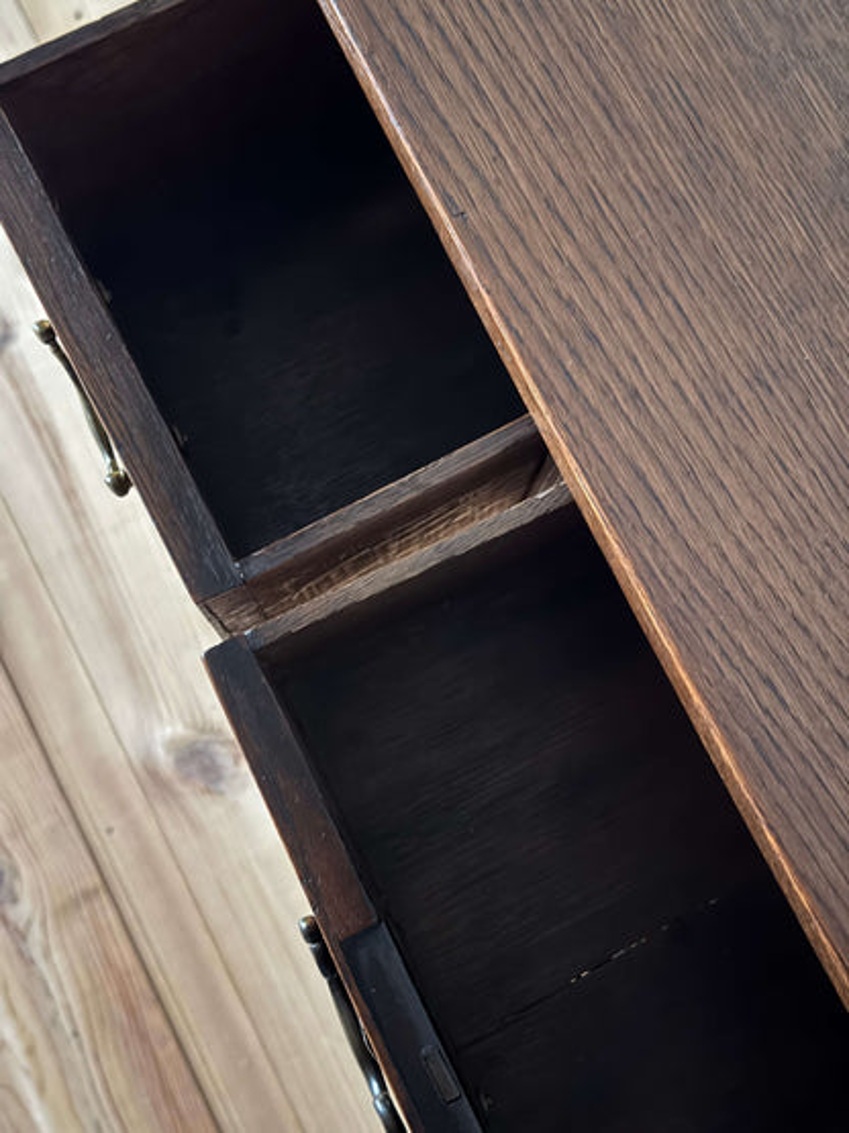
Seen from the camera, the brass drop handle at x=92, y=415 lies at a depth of 91.9 cm.
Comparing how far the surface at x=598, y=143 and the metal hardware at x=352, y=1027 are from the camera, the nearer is the surface at x=598, y=143.
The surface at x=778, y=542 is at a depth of 70.1 cm.
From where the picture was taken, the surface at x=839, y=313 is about 72.2 cm away.
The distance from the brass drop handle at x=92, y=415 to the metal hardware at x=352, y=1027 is 31.8 cm.
